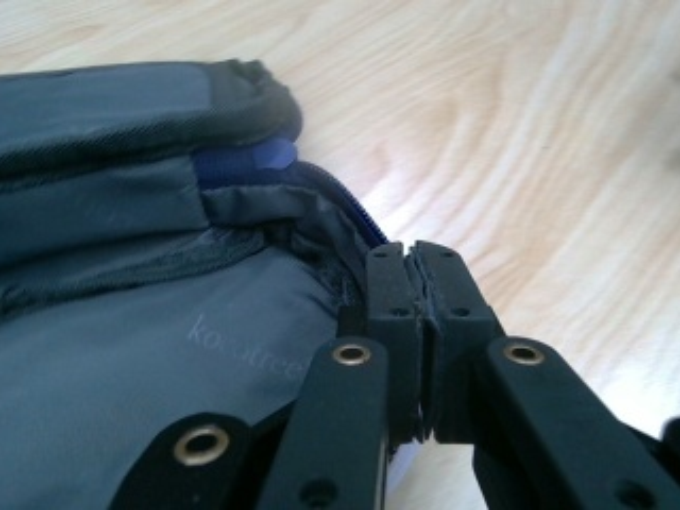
Of the surface at <58, 419> and the blue lining strip at <247, 162>, the more distant from the viewpoint is the blue lining strip at <247, 162>.
The depth of the surface at <432, 177> is 19.3cm.
Comparing the surface at <653, 122> with the surface at <642, 268>, the object at greater depth is the surface at <653, 122>.
Along the camera's viewing axis, the surface at <402, 292> is 8.8cm out.
The camera is separated from the surface at <219, 268> by 16.5cm.
From the lens, the surface at <47, 457> is about 10.6cm away.
